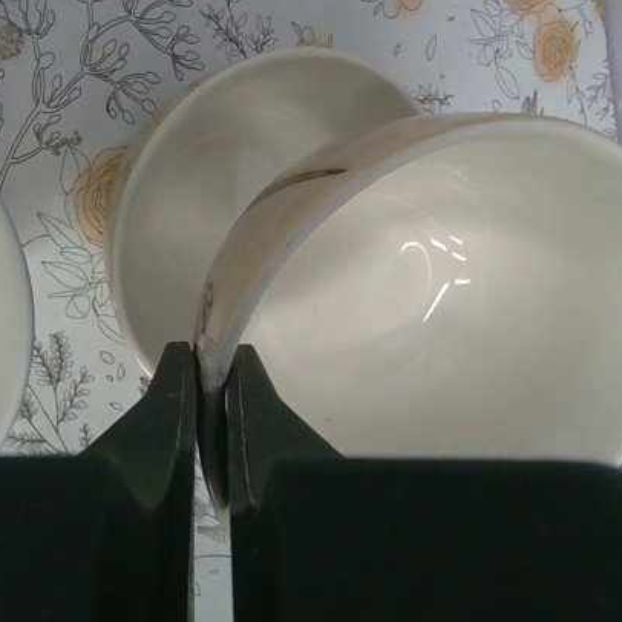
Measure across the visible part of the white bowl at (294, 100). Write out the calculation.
True span ≈ 11.5 cm
Edge pixels: (111, 288), (349, 56)
Span in the image = √((349 − 111)² + (288 − 56)²) = 332 px
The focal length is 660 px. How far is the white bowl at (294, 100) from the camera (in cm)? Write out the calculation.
Distance = focal length × true span / span in the image = 660 × 11.5 / 332 = 22.9 cm
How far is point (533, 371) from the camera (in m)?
0.176
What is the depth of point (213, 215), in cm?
23.1
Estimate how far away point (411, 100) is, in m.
0.242
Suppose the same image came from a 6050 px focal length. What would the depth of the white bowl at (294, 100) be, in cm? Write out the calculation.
Distance = focal length × true span / span in the image = 6050 × 11.5 / 332 = 209.6 cm
